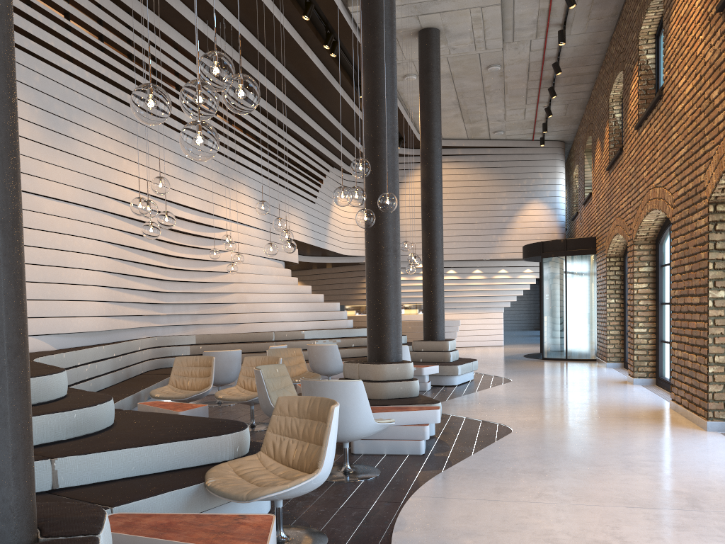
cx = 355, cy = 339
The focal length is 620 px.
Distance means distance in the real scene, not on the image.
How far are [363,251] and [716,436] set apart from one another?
13588mm

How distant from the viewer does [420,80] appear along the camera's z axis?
35.1ft

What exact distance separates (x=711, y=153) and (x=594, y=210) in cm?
857

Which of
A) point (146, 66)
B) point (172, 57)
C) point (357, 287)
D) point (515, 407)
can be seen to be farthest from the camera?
point (357, 287)

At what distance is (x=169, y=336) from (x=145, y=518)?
807cm

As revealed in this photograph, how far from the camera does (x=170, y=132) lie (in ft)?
29.3

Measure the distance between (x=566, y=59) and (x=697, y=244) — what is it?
758 centimetres

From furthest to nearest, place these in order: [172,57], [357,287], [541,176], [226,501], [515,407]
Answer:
1. [357,287]
2. [541,176]
3. [172,57]
4. [515,407]
5. [226,501]

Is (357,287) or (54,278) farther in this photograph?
(357,287)

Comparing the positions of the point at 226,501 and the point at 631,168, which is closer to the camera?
the point at 226,501

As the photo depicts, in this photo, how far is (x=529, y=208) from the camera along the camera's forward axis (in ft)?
60.7

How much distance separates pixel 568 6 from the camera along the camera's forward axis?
31.1 feet

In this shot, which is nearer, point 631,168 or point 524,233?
point 631,168

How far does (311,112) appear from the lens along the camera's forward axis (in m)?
13.6

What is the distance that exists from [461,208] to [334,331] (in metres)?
8.27

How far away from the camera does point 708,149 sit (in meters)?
5.96

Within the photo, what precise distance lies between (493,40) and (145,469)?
410 inches

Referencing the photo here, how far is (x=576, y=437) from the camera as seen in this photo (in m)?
5.95

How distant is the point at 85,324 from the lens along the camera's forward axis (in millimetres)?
7130

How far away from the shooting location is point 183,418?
420cm

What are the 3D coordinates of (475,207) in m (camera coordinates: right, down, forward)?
(3.57, -3.91, 18.56)

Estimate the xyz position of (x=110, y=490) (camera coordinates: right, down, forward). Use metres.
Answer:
(-1.24, 0.76, 3.16)

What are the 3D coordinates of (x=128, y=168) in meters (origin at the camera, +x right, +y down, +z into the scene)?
(-2.88, -2.18, 7.94)
